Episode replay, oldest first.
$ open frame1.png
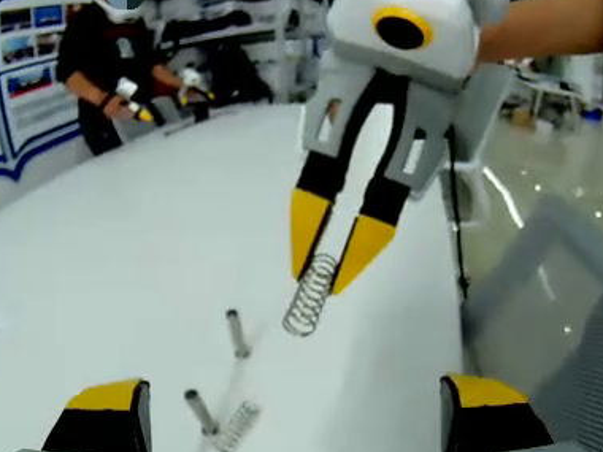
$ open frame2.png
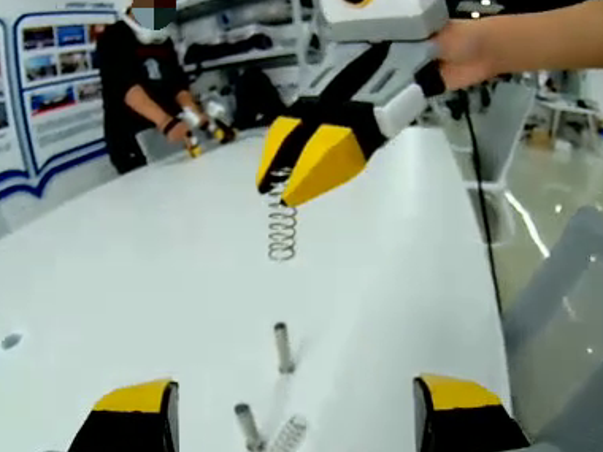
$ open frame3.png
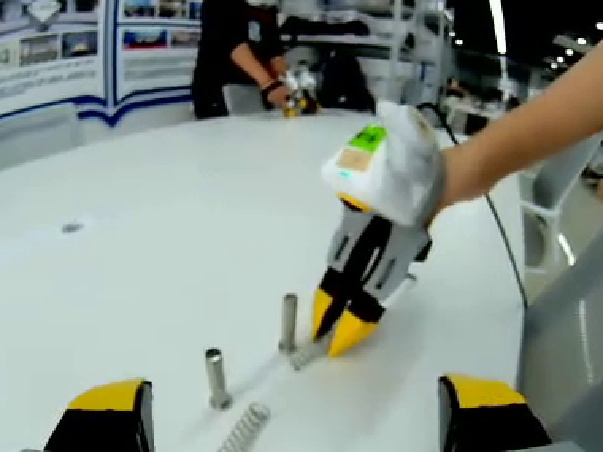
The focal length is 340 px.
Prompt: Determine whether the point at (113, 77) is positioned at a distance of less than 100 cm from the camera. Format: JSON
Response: {"result": false}

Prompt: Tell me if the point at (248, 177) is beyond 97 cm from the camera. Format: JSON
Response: {"result": false}

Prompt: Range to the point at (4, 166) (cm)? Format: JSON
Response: {"result_cm": 70.1}

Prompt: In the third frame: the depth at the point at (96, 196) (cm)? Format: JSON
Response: {"result_cm": 55.8}

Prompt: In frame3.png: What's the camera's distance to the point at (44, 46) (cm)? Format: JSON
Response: {"result_cm": 136.9}

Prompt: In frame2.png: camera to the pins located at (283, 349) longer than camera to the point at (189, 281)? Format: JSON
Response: {"result": false}

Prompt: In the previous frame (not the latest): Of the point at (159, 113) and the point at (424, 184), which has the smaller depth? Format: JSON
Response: {"result": "point at (424, 184)"}

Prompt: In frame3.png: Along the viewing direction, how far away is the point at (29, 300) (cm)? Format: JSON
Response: {"result_cm": 28.7}

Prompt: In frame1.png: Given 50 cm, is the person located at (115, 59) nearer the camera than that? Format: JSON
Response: {"result": false}

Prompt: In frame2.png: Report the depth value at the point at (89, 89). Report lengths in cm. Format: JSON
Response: {"result_cm": 198.4}

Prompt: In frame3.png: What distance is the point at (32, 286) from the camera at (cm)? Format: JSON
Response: {"result_cm": 30.9}

